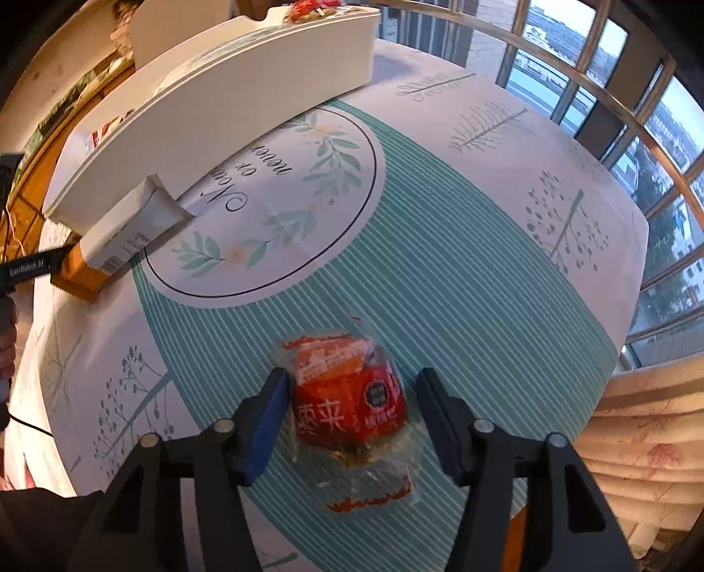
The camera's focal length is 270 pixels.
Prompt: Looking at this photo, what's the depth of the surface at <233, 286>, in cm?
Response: 14.8 centimetres

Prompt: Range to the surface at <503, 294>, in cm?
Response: 13.8 centimetres

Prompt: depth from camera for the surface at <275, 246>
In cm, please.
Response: 15.4 centimetres

